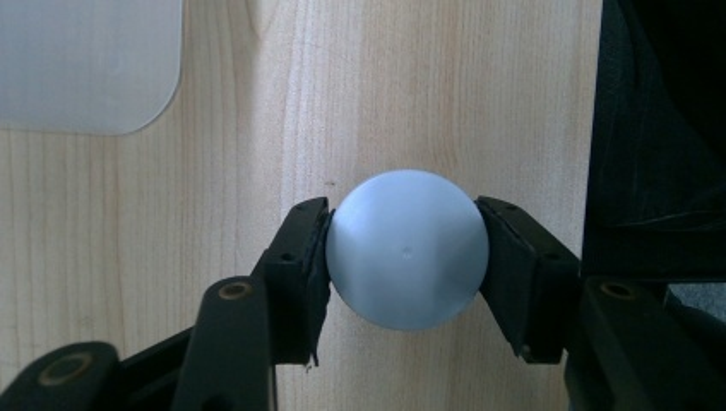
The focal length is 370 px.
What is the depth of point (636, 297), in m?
0.064
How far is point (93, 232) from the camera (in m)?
0.149
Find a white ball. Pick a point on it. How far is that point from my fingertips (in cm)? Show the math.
Where the fingertips would meet: at (394, 230), depth ≈ 11.4 cm
White ball: at (406, 247), depth ≈ 8.4 cm
Ahead = object depth - fingertip depth = 8.4 - 11.4 = -3.0 cm
Right of the fingertips ≈ 0.0 cm
Down from the fingertips ≈ 0.2 cm
Straight-line distance = √(ahead² + right² + down²) = √((-3.0)² + 0.0² + 0.2²) = 3.0 cm
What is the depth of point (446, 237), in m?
0.084
